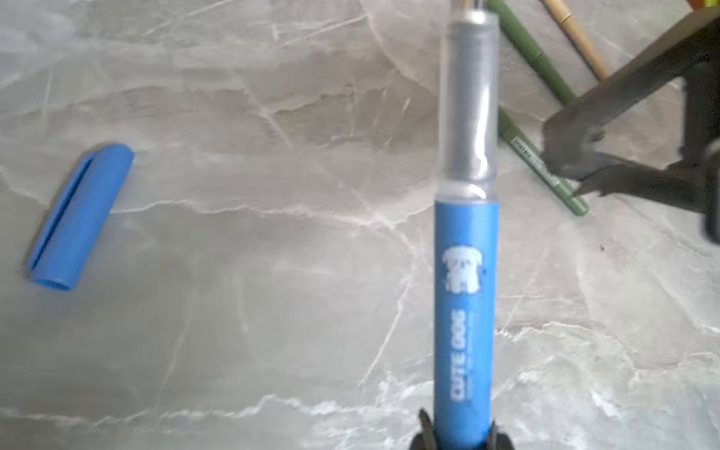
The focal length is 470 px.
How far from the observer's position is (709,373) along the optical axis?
30.0 centimetres

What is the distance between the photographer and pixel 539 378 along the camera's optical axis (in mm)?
256

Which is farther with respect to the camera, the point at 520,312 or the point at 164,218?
the point at 520,312

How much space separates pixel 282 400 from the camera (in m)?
0.215

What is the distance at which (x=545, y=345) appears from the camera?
266mm

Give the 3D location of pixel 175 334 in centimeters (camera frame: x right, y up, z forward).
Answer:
(-7.1, -4.0, 21.2)

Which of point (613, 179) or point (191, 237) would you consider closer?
point (613, 179)

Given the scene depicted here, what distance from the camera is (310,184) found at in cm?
25.4

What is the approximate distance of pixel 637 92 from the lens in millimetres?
122

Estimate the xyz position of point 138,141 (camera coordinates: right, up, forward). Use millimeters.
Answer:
(-96, 36, 236)

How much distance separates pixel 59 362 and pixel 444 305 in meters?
0.169

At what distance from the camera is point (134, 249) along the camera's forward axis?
220 millimetres

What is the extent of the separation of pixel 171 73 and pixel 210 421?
6.02 inches

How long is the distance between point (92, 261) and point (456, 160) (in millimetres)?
181

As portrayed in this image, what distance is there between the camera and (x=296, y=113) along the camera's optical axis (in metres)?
0.267

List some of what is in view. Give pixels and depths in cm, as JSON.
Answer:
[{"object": "green pen", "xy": [531, 47], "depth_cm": 34.7}, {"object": "blue cap", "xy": [81, 218], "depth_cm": 20.7}]

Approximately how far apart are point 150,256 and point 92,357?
0.040 metres

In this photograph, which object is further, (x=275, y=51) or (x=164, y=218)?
(x=275, y=51)
